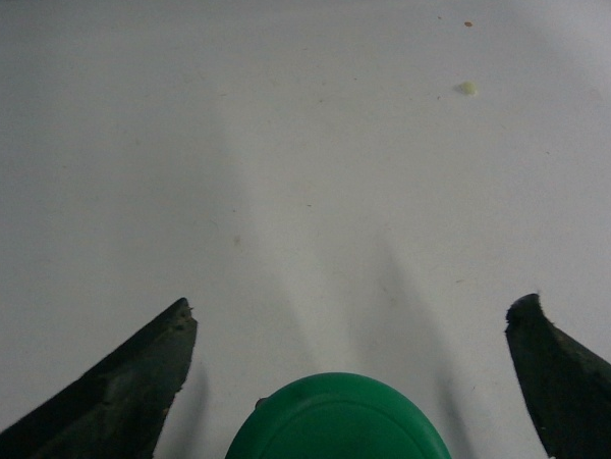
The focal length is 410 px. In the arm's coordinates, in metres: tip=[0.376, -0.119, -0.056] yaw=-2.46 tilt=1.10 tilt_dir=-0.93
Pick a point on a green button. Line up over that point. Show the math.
Green button: pixel (337, 417)
Spot straight below the gripper: (328, 360)
Offset right in the image ≈ -0.005 m (as if seen from straight overhead; perspective puts the point's pixel right of the landing spot)
Offset up in the image ≈ -0.027 m
Image right, in the arm's axes = (cos(yaw), sin(yaw)) = (cos(-2.46), sin(-2.46)) = (-0.777, -0.630)
Image up, in the arm's axes = (-sin(yaw), cos(yaw)) = (0.630, -0.777)
Move = offset right * image right + offset up * image up = -0.005 * (-0.777, -0.630) + (-0.027) * (0.630, -0.777) = (-0.013, 0.024) m
New position = tip + move = (0.376, -0.119) + (-0.013, 0.024) = (0.363, -0.095) m
Length of the move = sqrt((-0.013)^2 + 0.024^2) = 0.027 m
Already lined up (within 0.02 m)? 0.027 >= 0.02, so no
